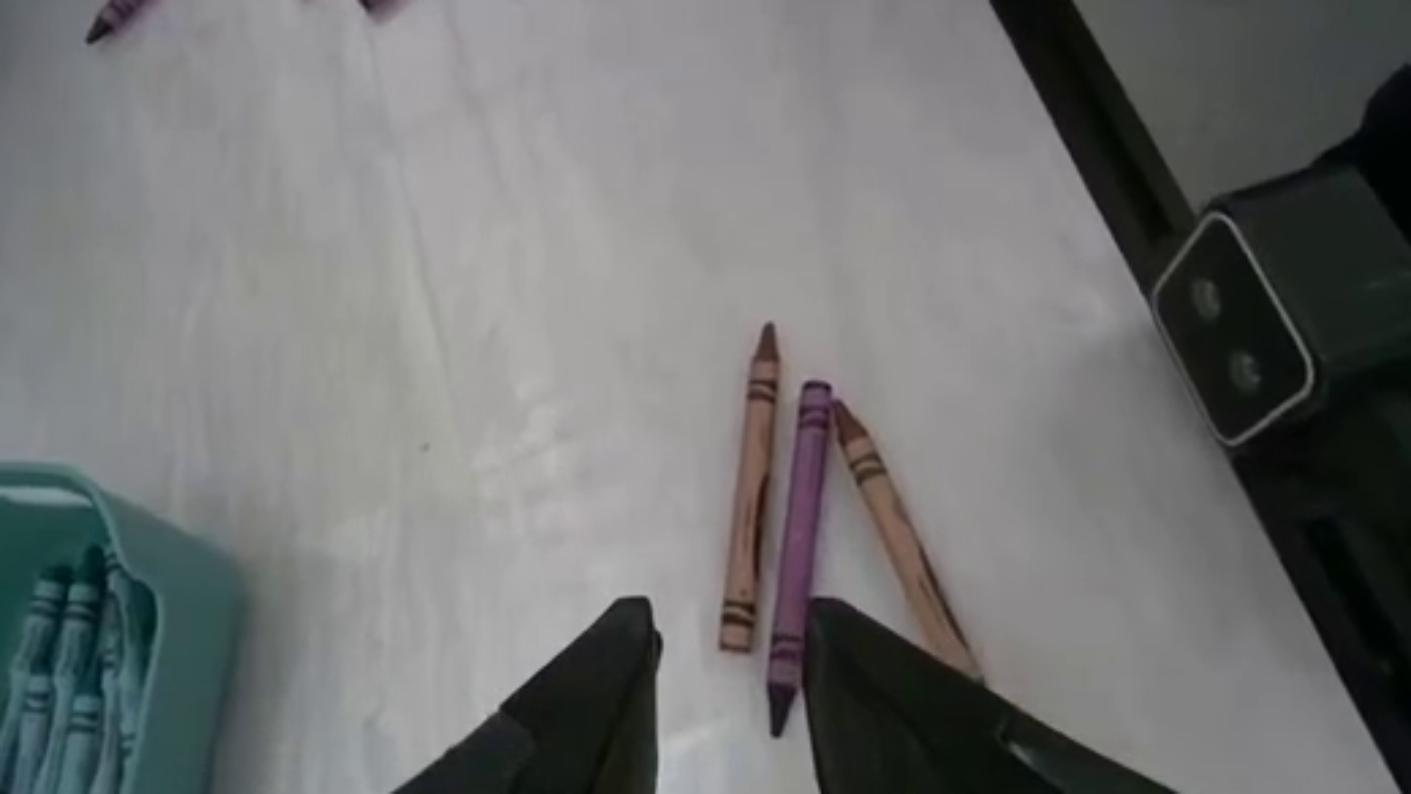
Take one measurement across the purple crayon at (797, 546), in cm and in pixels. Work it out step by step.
Physical size ≈ 9.5 cm
Edge pixels: (776, 735), (817, 382)
Size in pixels = √((817 - 776)² + (735 - 382)²) = 355 px
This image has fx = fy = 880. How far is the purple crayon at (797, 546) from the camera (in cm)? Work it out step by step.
Distance = focal length · physical size / size in pixels = 880 · 9.5 / 355 = 23.5 cm
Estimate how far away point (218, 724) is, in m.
0.269
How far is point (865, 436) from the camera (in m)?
0.235
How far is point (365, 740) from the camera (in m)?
0.254
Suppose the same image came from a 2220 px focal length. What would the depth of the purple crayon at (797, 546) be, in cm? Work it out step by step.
Distance = focal length · physical size / size in pixels = 2220 · 9.5 / 355 = 59.4 cm
